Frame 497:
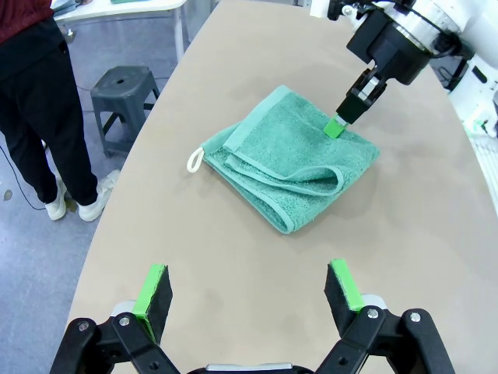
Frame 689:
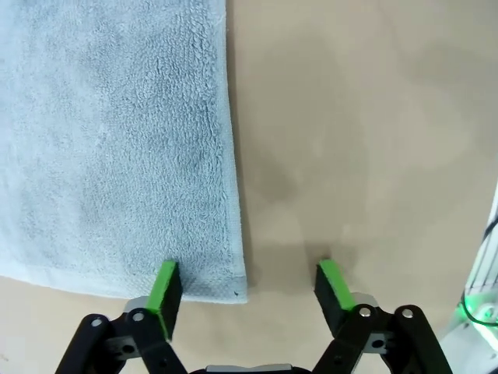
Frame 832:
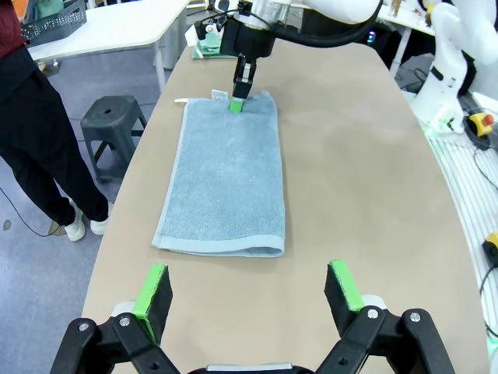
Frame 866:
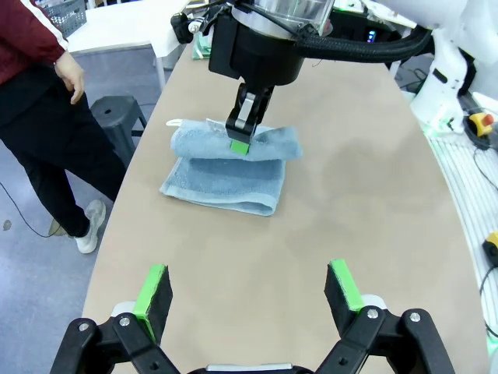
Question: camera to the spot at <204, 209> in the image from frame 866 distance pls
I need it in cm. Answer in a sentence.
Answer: The camera is 41.3 centimetres from the spot at <204, 209> in the image from frame 866.

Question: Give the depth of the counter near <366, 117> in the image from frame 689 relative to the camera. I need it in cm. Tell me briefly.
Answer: Looks like 11.8 centimetres.

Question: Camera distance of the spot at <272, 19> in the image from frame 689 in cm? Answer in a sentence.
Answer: That's 10.6 centimetres.

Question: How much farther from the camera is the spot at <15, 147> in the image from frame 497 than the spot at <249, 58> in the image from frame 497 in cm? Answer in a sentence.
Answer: The spot at <15, 147> in the image from frame 497 is farther by 33.4 centimetres.

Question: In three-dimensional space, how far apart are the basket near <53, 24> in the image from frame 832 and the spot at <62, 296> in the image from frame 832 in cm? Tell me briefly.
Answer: Around 127.0 centimetres, point to point.

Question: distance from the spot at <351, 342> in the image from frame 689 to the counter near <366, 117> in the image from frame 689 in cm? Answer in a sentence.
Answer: It comes to 9.4 centimetres.

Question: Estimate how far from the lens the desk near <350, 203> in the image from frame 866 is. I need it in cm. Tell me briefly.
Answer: Roughly 42.8 centimetres from the viewpoint.

